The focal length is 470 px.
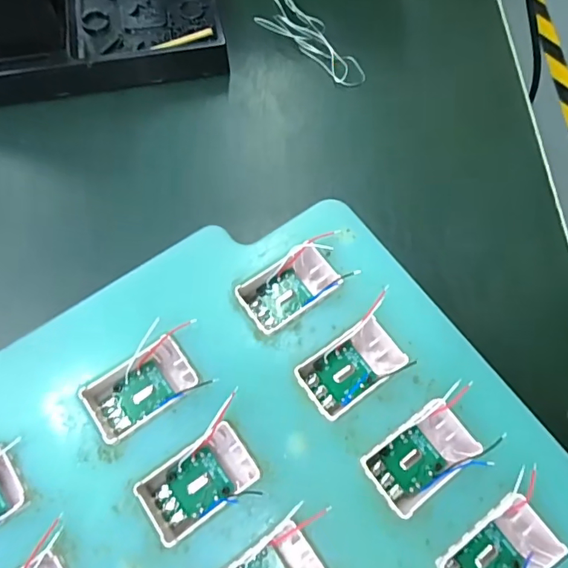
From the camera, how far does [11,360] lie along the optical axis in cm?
14.2

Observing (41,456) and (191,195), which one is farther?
(191,195)

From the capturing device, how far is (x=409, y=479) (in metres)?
0.140

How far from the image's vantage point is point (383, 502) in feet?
0.430

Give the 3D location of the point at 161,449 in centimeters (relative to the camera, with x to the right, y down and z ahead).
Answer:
(-3.5, 4.7, 13.5)

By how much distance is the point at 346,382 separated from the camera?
0.494 ft

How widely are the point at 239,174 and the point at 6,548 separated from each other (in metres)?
0.153

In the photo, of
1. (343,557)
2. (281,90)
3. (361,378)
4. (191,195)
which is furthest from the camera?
(281,90)

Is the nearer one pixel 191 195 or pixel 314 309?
pixel 314 309

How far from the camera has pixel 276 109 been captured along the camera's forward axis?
221 mm

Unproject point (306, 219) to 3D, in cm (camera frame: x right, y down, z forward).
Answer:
(0.8, -2.2, 16.4)

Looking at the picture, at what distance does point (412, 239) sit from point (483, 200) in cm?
4.0

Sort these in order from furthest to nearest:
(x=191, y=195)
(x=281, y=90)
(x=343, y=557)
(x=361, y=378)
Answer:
(x=281, y=90)
(x=191, y=195)
(x=361, y=378)
(x=343, y=557)

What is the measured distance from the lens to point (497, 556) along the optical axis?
133 mm

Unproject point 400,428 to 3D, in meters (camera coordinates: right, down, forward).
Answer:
(0.034, 0.043, 0.139)

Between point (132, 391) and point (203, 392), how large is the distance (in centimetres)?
2.5

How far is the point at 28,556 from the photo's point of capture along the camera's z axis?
4.91 inches

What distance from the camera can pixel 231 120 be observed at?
0.218m

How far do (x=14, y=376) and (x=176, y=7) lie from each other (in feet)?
0.615

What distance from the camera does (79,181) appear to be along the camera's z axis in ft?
0.676

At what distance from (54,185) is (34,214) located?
0.61 inches

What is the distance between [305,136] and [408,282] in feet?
0.308

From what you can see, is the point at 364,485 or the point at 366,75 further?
the point at 366,75
